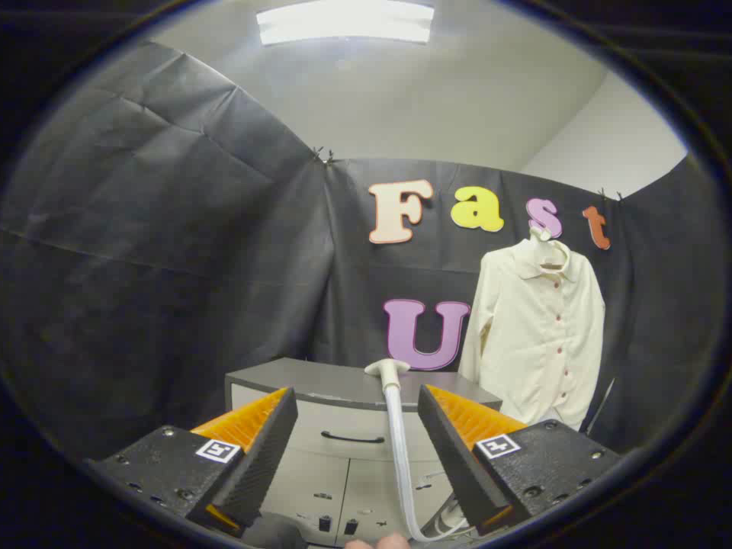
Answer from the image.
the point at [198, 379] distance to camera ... 44 centimetres.
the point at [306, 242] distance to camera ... 87 centimetres.
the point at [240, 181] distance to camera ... 59 centimetres.
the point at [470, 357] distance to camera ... 56 centimetres.
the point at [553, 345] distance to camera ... 48 centimetres.
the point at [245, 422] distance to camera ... 9 centimetres.
